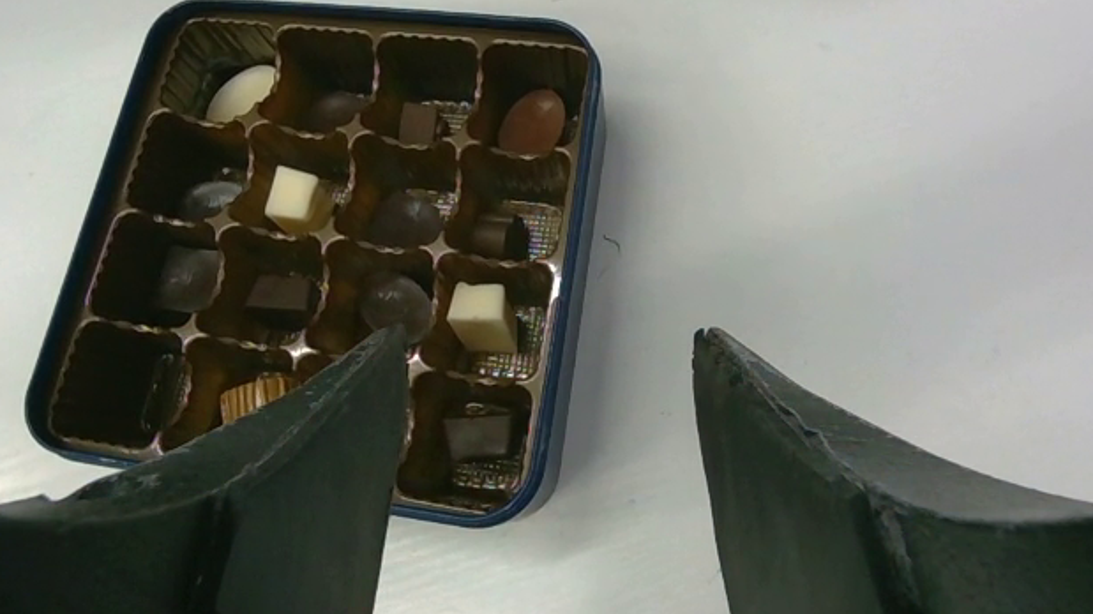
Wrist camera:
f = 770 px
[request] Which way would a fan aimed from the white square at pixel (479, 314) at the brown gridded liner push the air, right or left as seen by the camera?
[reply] left
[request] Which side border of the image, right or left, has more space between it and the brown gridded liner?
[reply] right
